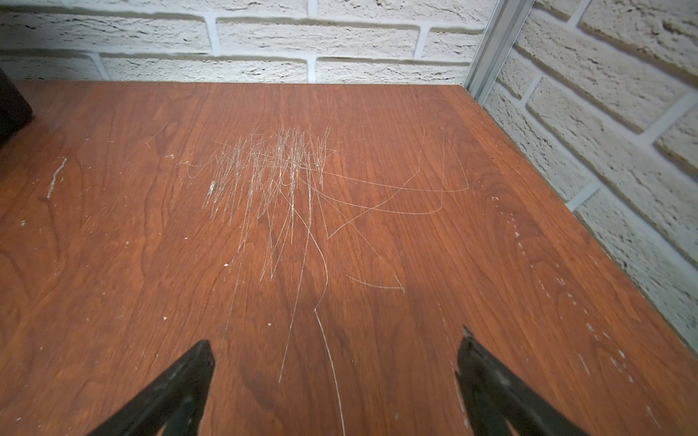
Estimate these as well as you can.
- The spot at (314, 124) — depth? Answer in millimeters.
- About 294 mm.
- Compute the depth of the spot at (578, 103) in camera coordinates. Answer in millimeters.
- About 270 mm.
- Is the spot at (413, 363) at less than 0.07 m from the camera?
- No.
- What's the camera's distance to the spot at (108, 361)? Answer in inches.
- About 5.4 in.
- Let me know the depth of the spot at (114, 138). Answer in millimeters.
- About 255 mm.
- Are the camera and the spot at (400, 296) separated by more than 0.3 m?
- No.
